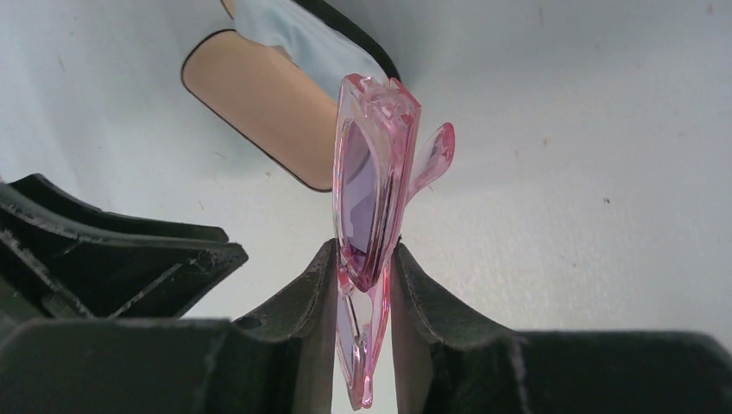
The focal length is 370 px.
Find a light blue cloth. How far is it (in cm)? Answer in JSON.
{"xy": [273, 21], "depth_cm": 27.0}
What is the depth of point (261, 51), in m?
0.274
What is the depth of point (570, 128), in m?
0.203
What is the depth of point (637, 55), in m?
0.180
